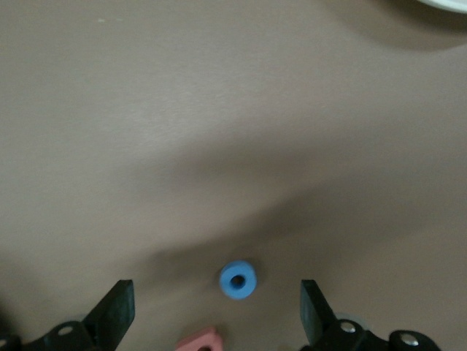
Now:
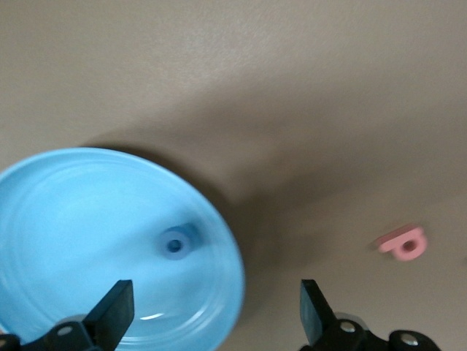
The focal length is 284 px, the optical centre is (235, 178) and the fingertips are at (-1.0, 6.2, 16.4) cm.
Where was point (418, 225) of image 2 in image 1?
[215, 328]
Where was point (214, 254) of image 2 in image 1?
out of view
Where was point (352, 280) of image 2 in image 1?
out of view
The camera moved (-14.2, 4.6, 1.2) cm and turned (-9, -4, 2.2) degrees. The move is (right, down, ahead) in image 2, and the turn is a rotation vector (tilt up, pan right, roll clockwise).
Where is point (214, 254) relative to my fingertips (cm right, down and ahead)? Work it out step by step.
In image 1: out of view, so can't triangulate
Depth ≈ 21.4 cm
Right of the camera = (x − centre x) × depth ÷ focal length = (214 − 235) × 21.4 ÷ 284 = -1.6 cm
Down from the camera = (y − centre y) × depth ÷ focal length = (254 − 178) × 21.4 ÷ 284 = 5.7 cm
From the fingertips = (right, down, depth) − fingertips = (-1.6, 5.7, 21.4) − (-1.0, 6.2, 16.4) = (-0.6, -0.5, 5.0) cm
Is that point where the fingertips would close? no
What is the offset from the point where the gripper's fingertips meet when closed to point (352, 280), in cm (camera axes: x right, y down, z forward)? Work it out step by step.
In image 1: out of view, so can't triangulate
Depth ≈ 23.2 cm
Right of the camera ≈ 9.7 cm
Down from the camera ≈ 8.4 cm
From the fingertips = (right, down, depth) − fingertips = (9.7, 8.4, 23.2) − (-1.0, 6.2, 16.4) = (10.7, 2.2, 6.8) cm
Is that point where the fingertips would close? no
